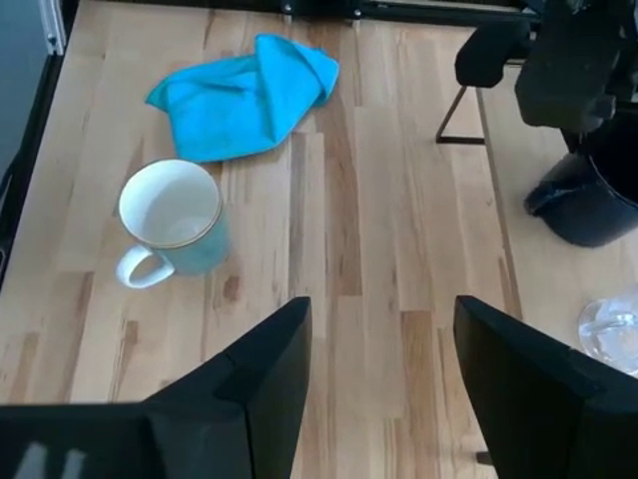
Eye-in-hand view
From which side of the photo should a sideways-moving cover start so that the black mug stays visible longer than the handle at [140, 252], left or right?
left
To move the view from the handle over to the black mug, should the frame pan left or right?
right
